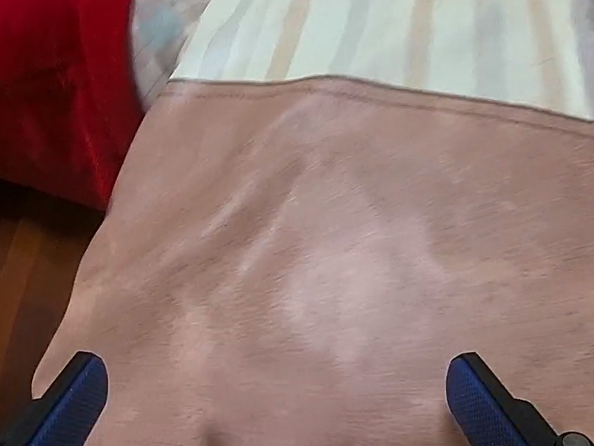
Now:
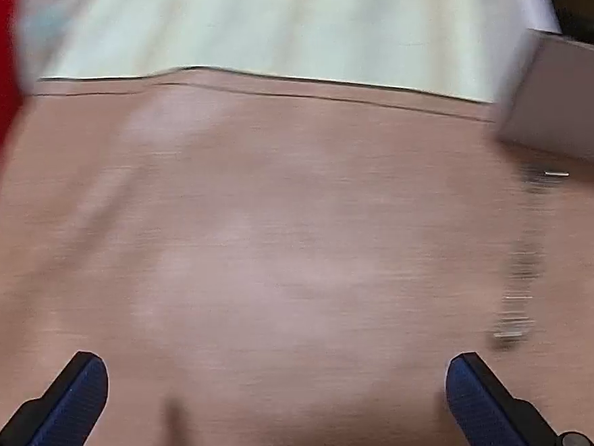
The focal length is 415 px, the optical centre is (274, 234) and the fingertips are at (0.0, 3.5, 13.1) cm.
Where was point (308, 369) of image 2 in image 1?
[436, 362]
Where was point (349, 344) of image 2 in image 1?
[484, 338]
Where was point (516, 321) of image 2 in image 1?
out of view
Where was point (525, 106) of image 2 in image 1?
out of view
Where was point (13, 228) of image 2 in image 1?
[141, 224]
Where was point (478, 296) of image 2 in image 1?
[593, 296]
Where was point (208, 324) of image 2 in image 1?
[352, 319]
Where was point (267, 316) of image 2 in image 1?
[408, 312]
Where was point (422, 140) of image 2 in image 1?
[542, 154]
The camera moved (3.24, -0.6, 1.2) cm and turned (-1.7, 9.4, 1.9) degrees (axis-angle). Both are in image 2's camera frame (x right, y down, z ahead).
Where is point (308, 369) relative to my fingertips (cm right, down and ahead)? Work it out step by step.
Match in image 1: (436, 362)
Lens distortion: too large to triangulate
Depth: about 14.5 cm
Right of the camera: about 1.3 cm
Down from the camera: about 4.9 cm
Offset = (right, down, depth) - fingertips = (1.3, 4.9, 14.5) - (0.0, 3.5, 13.1) = (1.3, 1.4, 1.4) cm
Between the fingers? maybe
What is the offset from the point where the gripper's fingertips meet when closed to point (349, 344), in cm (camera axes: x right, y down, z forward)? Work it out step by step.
Match in image 1: (484, 338)
Lens distortion: too large to triangulate
Depth: about 14.6 cm
Right of the camera = (x - centre x) * depth / focal length = (349 - 274) * 14.6 / 415 = 2.6 cm
Down from the camera = (y - centre y) * depth / focal length = (344 - 234) * 14.6 / 415 = 3.9 cm
Offset = (right, down, depth) - fingertips = (2.6, 3.9, 14.6) - (0.0, 3.5, 13.1) = (2.6, 0.4, 1.5) cm
Between the fingers? maybe
